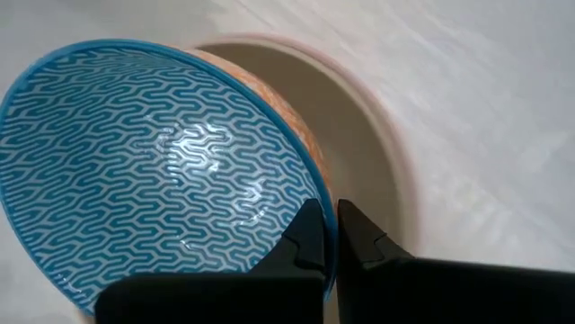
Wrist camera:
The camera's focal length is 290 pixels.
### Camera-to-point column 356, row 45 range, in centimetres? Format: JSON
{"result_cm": 25.0}

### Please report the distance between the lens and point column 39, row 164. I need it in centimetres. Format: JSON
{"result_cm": 13.6}

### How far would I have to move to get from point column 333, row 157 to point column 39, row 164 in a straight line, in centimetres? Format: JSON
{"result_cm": 19.0}

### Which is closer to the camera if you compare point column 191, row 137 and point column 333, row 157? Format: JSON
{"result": "point column 191, row 137"}

